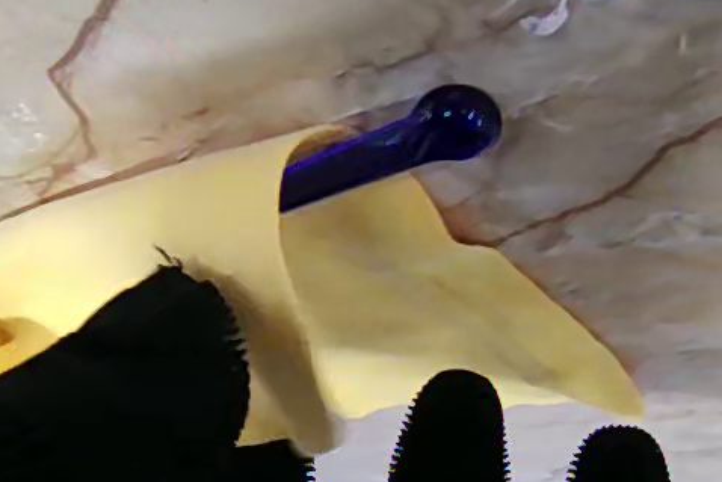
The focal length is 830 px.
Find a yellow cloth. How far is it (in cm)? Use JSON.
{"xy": [27, 280], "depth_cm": 15.0}
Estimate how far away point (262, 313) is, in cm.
11.4
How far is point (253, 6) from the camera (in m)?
0.089
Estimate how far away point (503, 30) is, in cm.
8.6
